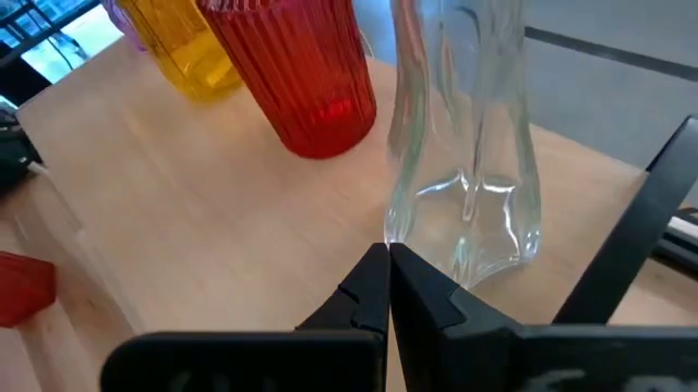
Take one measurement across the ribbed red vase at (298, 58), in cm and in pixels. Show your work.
Real span ~ 5.6 cm
Edges: (250, 88), (356, 24)
Span in the image = sqrt((356 - 250)**2 + (88 - 24)**2) = 124 px
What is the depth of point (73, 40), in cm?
253.6
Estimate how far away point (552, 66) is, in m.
1.51
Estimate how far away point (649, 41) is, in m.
1.47
